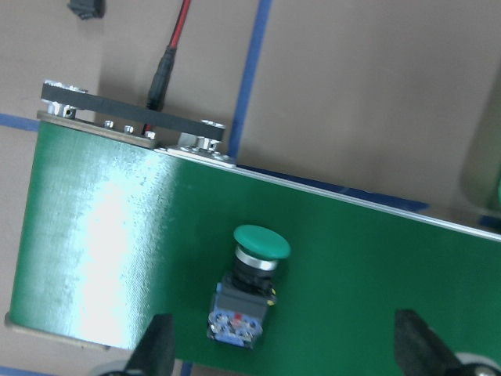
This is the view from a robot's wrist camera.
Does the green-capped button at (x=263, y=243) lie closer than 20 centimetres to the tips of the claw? yes
